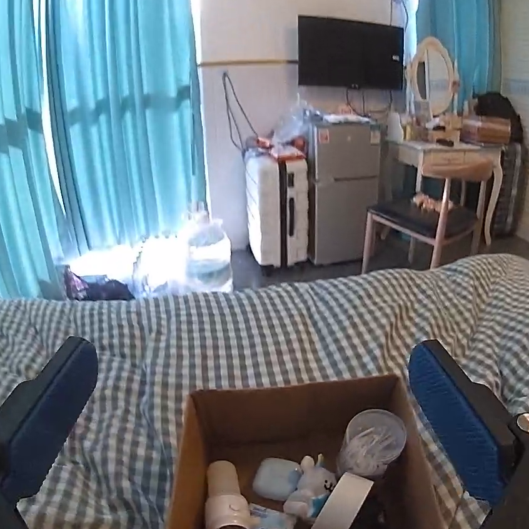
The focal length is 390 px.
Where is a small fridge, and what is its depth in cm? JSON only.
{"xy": [342, 189], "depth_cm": 207.0}
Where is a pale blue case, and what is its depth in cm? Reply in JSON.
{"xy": [275, 477], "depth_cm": 34.7}
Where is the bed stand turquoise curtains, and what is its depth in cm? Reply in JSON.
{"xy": [17, 117], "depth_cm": 150.1}
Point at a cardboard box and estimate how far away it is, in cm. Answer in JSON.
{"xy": [199, 436], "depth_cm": 35.9}
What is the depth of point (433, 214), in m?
1.706
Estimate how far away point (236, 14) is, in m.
2.004
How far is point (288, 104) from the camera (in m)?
2.225
